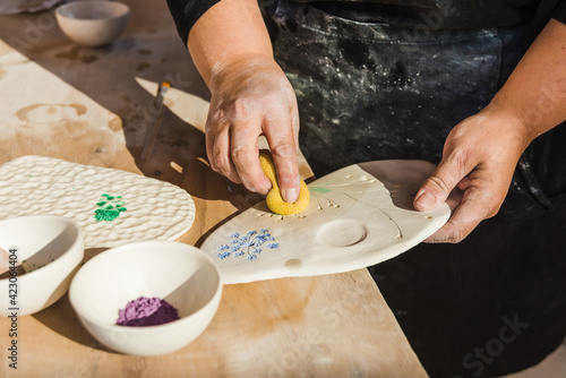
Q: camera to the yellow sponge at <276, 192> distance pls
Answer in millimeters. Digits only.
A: 780
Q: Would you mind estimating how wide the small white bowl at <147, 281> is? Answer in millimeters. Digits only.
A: 122
